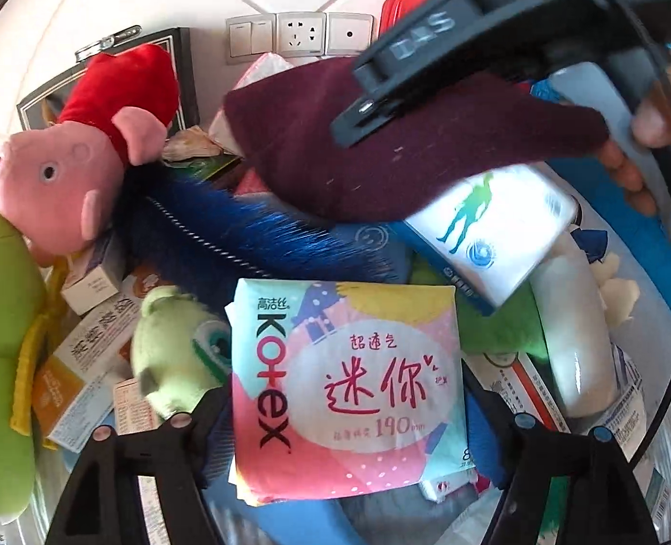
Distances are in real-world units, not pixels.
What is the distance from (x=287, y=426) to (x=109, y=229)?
17.7 centimetres

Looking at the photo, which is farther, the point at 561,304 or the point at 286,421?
the point at 561,304

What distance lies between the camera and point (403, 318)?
0.324 feet

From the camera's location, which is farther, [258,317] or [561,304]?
[561,304]

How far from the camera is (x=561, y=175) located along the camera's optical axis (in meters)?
0.350

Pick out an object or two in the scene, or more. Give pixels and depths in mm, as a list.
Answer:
- Kotex pack (351, 386): 88 mm

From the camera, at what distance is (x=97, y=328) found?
0.132m

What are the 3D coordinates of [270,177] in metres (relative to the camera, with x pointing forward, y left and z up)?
(0.138, 0.032, 0.047)

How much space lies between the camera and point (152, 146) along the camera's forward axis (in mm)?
165

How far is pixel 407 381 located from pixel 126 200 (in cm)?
20.0

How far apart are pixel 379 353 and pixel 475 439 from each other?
0.148 feet

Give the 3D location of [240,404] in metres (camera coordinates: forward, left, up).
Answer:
(0.082, 0.030, -0.040)

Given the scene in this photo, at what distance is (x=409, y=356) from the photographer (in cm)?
9.4

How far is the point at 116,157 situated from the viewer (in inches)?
5.99

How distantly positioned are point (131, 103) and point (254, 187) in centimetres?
12.1

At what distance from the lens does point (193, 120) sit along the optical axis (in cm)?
36.9

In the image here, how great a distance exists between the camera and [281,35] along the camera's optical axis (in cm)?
34.5

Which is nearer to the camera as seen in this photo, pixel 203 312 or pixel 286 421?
pixel 286 421
